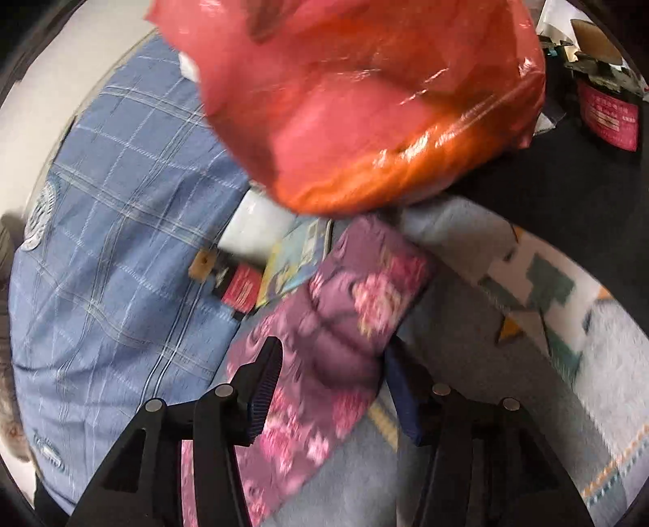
distance camera to point x=514, y=383 (mm):
71
point x=270, y=214 farther than point x=263, y=372 by (mm):
198
point-to-point distance point x=421, y=380–point x=460, y=405 (mm):
19
depth reading for point x=496, y=273 (mm):
99
estimated depth of point x=421, y=380 (mm):
81
camera depth of point x=460, y=405 (mm):
65
